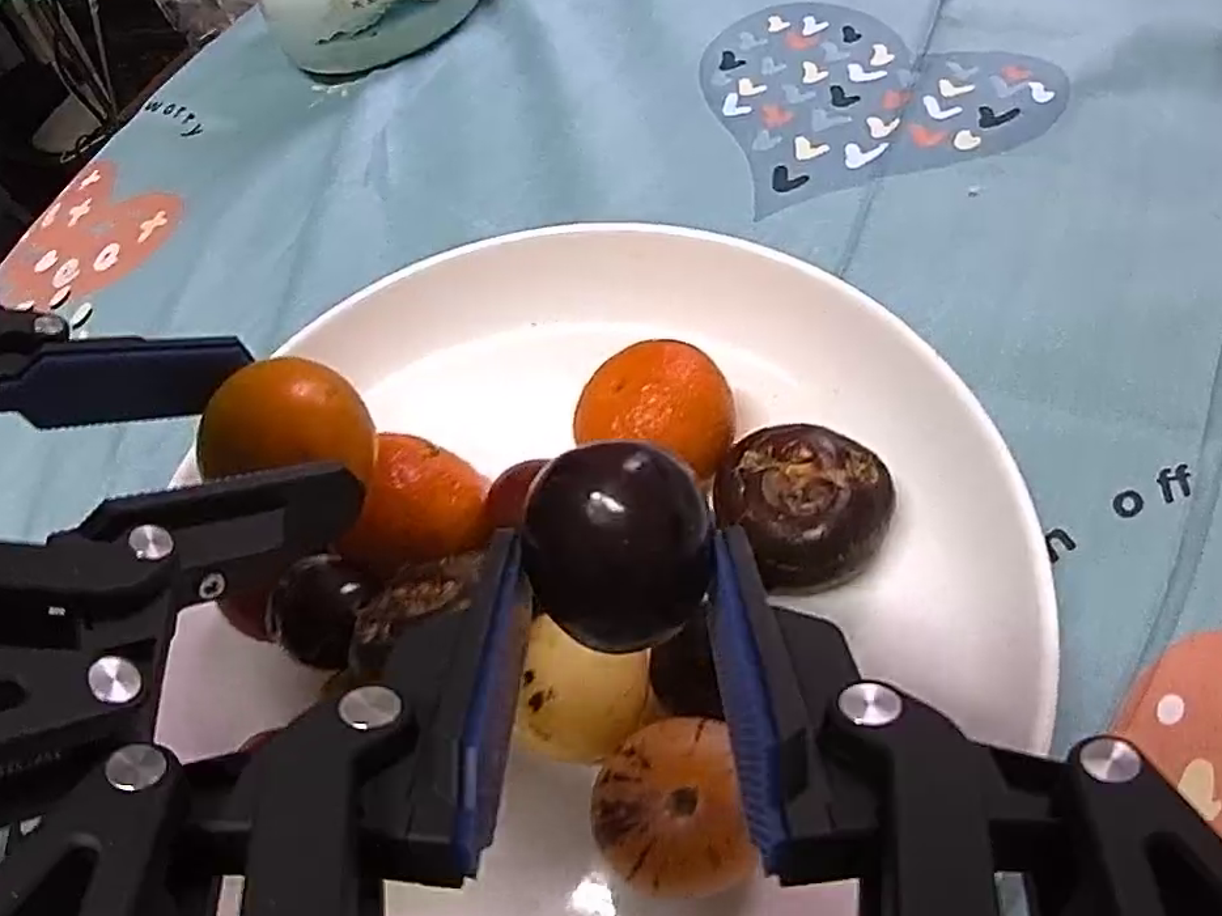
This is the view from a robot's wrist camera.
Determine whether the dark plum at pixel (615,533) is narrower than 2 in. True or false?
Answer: True
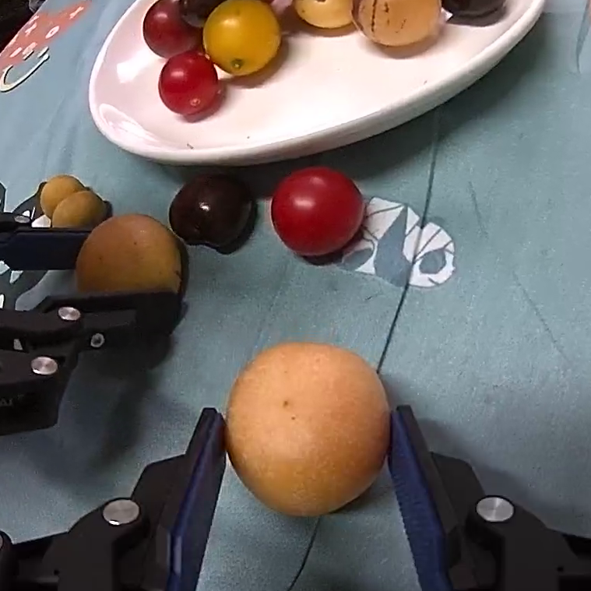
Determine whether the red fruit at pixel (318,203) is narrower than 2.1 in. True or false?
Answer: True
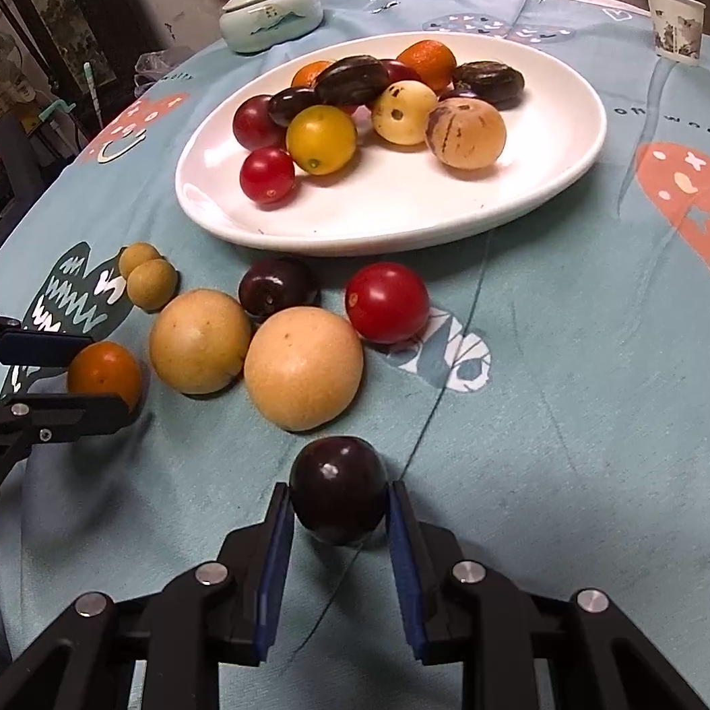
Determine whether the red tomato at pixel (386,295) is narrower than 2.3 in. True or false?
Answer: True
